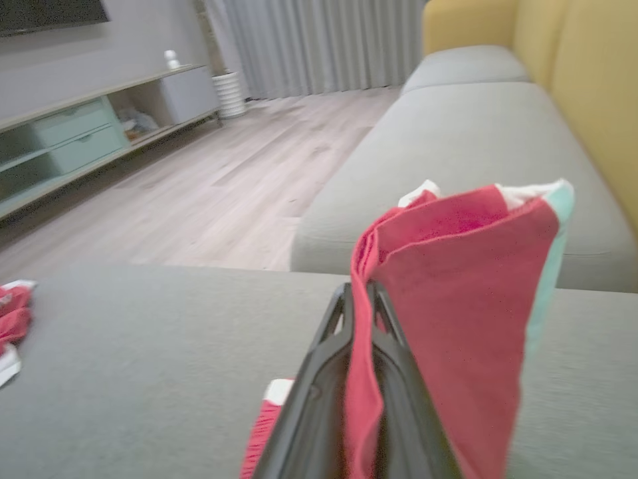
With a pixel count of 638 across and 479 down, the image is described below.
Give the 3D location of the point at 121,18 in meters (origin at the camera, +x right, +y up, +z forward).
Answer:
(-1.406, 1.572, 2.554)

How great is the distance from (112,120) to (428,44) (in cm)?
215.9

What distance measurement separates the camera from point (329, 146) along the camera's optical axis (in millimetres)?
2053

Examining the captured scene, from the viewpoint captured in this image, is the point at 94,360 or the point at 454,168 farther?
the point at 454,168

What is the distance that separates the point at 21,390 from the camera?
1.139 ft

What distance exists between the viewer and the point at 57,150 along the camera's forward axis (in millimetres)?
1893

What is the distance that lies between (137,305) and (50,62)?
2498mm

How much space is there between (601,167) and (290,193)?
1.211m

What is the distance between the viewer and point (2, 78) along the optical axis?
1.961m

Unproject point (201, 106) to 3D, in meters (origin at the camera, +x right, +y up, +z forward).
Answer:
(-0.923, 1.054, 2.795)

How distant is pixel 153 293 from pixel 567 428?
1.566 feet

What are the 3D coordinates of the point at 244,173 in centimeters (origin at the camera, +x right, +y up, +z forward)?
(-41.3, 37.0, 194.3)

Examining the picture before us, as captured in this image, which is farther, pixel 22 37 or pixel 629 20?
pixel 22 37

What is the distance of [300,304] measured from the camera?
14.77 inches

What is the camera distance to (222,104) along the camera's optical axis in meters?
3.177

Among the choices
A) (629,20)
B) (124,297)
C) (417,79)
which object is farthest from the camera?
(417,79)

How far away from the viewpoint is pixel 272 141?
2388 millimetres

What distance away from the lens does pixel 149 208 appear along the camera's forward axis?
177.6 centimetres

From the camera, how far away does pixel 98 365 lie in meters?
0.354

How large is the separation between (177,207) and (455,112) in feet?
4.445

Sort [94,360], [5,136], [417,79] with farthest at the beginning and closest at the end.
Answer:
[5,136]
[417,79]
[94,360]

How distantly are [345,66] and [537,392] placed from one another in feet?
12.003

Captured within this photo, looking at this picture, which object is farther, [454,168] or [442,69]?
[442,69]
